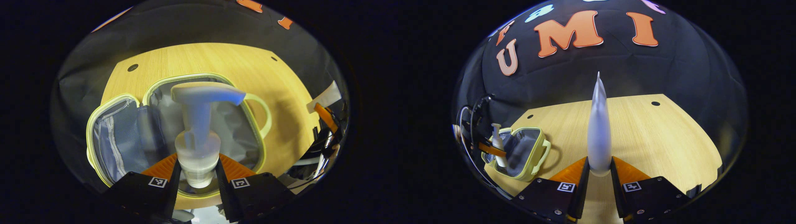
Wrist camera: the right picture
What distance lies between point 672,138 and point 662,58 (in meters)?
0.486

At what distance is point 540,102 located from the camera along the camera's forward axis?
0.626 metres

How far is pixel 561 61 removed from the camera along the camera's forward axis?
1.412 feet

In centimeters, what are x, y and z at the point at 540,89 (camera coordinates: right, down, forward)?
(-36.8, -18.6, 55.1)

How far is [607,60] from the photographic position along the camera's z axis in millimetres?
437

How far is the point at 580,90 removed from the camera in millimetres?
574

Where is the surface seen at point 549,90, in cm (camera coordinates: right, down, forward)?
(-29.8, -17.6, 56.0)

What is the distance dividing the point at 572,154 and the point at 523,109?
66.6cm

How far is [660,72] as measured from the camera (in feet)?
1.517

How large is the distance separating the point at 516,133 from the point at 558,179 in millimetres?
488

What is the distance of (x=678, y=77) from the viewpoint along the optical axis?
46.1cm

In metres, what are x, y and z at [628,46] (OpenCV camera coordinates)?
(0.159, -0.391, 0.370)

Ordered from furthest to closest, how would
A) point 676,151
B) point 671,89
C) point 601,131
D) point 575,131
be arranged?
point 671,89
point 575,131
point 676,151
point 601,131

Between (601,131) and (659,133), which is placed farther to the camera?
(659,133)

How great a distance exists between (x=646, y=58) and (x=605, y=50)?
227 mm

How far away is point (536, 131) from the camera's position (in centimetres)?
38.0

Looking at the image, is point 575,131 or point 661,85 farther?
point 661,85

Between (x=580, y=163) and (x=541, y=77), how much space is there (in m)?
0.578

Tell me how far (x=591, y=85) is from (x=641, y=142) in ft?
1.405

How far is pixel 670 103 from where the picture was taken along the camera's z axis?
18.46 inches

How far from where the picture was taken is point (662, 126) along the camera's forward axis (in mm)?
349

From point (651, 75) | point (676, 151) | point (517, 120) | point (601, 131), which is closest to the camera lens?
point (601, 131)

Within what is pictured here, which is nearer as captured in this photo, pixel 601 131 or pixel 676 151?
pixel 601 131
